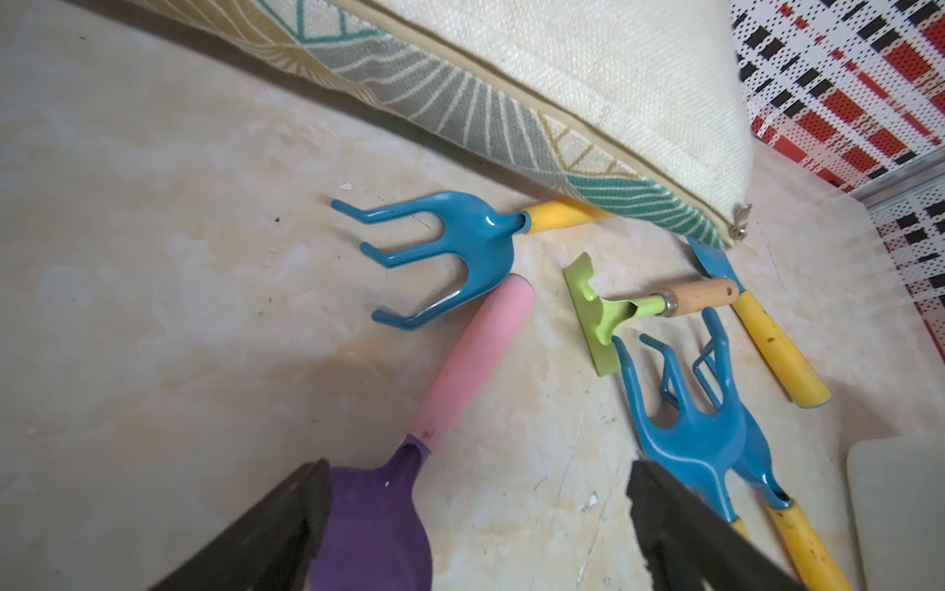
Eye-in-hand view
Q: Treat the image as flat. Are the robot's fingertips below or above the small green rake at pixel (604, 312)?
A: Below.
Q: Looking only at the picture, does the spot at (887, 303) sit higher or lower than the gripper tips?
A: Higher.
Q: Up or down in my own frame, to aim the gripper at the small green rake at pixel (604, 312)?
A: Down.
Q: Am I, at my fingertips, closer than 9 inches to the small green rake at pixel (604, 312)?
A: Yep.
